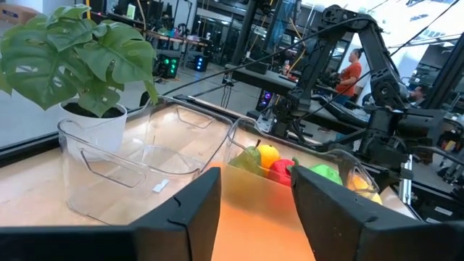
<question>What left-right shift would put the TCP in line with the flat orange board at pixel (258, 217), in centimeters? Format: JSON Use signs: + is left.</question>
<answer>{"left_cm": -2.9}</answer>
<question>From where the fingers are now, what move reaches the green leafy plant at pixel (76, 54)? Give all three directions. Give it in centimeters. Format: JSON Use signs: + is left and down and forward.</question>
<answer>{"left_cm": 20.0, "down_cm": -4.9, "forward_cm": 19.7}</answer>
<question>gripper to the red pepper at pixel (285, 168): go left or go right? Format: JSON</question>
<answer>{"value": "right"}</answer>
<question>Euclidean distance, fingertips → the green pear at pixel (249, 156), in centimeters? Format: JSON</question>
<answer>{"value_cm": 27.4}</answer>
